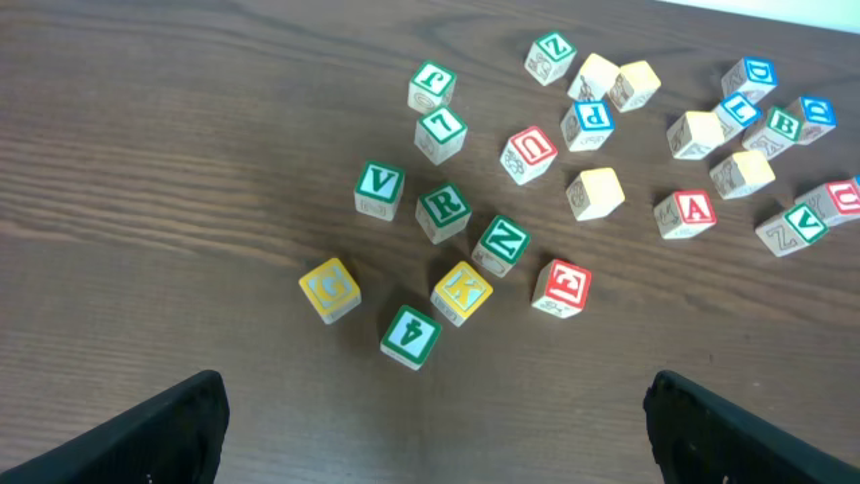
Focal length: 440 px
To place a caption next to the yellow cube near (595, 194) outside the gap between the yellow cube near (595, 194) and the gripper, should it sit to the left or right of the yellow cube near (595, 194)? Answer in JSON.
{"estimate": "right"}
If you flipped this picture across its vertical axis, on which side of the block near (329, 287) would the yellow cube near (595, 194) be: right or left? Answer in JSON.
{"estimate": "left"}
